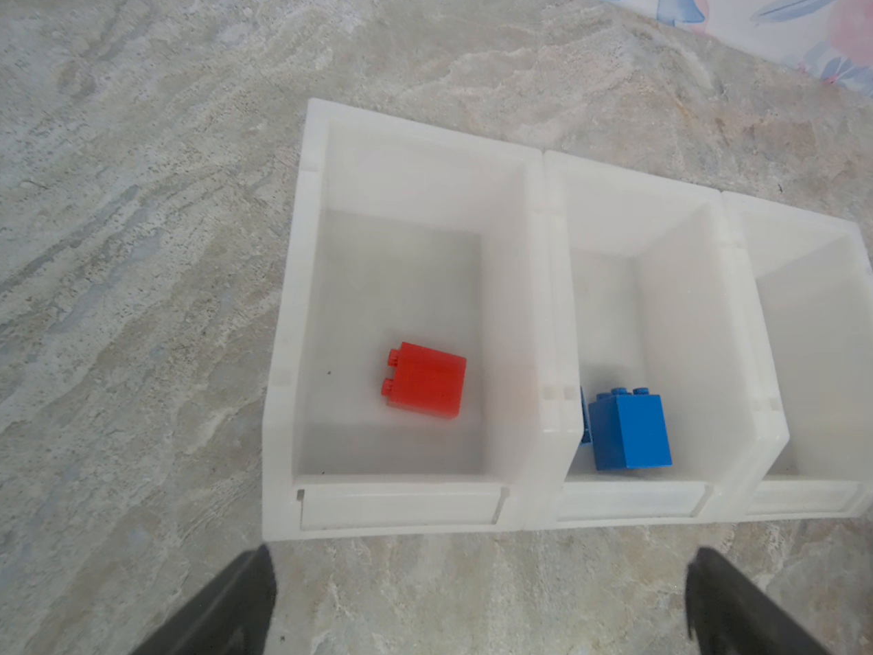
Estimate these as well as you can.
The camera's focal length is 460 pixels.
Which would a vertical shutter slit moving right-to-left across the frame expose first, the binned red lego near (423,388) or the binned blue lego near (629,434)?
The binned blue lego

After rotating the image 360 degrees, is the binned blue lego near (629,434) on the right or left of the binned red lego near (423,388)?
Right

